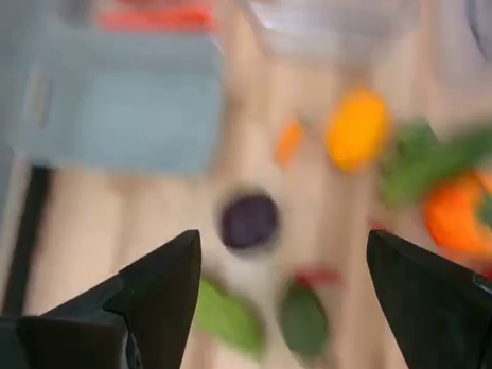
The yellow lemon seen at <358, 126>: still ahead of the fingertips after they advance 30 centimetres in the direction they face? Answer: No
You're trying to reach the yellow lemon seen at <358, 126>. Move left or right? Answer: Right
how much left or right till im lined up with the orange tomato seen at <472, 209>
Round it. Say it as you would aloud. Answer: Eighteen centimetres to the right
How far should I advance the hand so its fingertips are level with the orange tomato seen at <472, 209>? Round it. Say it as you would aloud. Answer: Eighteen centimetres
